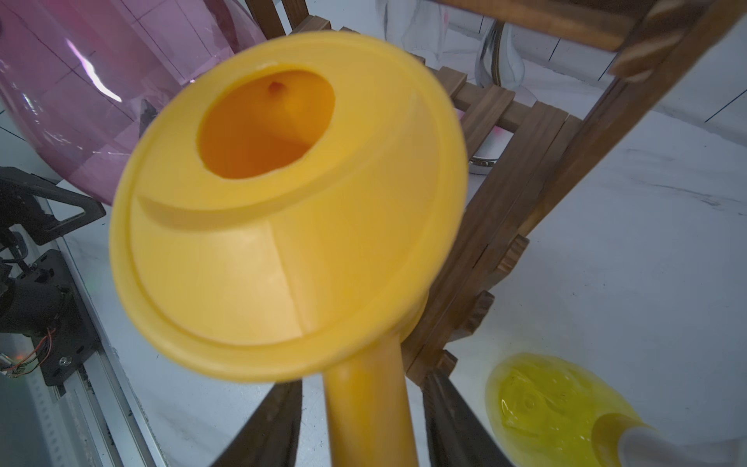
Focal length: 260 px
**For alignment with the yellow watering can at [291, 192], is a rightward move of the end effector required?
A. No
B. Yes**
A

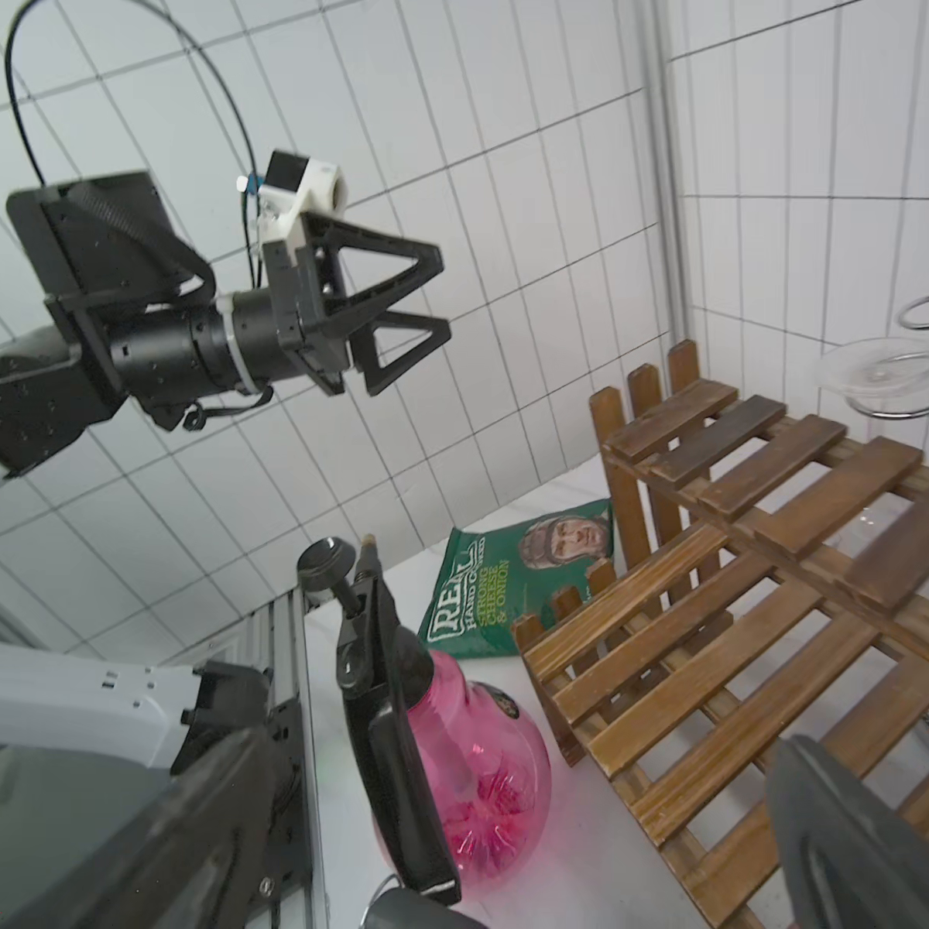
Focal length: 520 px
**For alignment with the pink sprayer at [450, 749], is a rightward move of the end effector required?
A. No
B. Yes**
A

